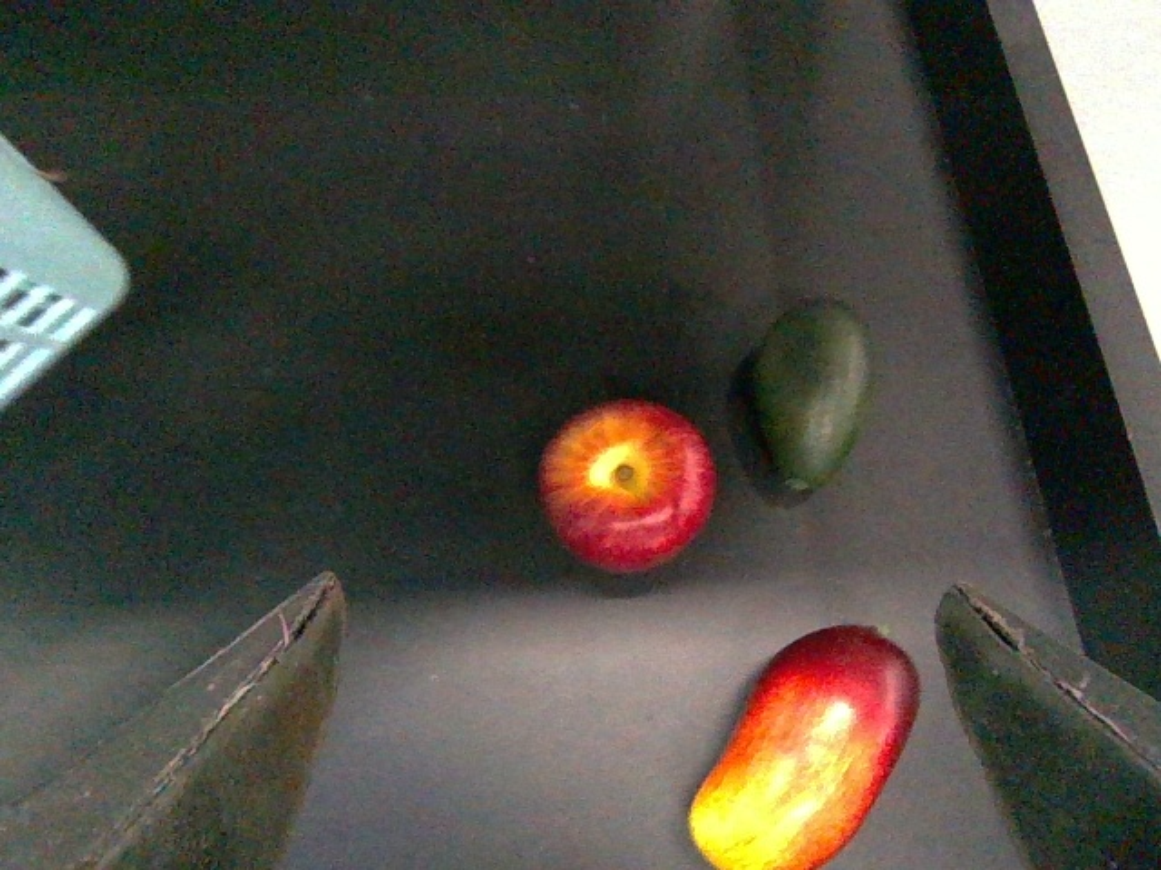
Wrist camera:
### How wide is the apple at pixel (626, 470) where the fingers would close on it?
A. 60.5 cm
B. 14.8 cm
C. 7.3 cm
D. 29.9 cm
C

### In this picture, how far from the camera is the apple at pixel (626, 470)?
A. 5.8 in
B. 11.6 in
B

